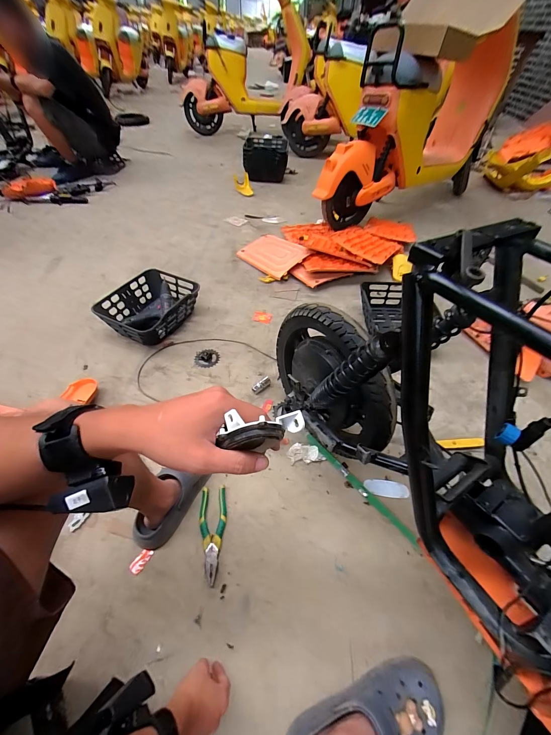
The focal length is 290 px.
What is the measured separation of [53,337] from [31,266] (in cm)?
68.2

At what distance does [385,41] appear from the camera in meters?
1.205

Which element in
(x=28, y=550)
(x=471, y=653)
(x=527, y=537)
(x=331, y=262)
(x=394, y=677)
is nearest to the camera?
(x=28, y=550)

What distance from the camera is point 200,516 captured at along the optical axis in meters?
0.682

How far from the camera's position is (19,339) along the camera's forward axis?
1.067 meters

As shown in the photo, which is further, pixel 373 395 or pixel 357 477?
pixel 357 477

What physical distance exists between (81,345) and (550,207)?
2980 mm

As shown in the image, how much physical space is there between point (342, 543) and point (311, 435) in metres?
0.271

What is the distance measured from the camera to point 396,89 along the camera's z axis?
1278mm

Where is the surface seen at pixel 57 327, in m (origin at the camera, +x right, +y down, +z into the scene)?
(-0.844, -0.156, 1.117)

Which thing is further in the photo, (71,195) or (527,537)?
(71,195)

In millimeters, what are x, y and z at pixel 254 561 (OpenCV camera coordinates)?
(-47, 432, 645)

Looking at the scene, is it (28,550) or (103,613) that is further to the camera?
(103,613)

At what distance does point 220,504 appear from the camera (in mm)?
706

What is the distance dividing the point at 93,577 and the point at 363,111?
1.997 metres

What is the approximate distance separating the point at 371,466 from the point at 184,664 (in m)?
0.570

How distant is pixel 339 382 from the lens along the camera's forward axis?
47.8 centimetres

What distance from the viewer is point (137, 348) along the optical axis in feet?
3.496

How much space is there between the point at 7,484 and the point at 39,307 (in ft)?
4.121

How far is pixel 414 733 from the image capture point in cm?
45.1

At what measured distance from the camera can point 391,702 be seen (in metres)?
0.470

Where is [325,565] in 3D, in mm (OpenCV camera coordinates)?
(111, 439, 640)

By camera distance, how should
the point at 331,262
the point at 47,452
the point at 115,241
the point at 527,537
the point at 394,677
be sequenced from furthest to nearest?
the point at 115,241
the point at 331,262
the point at 394,677
the point at 527,537
the point at 47,452
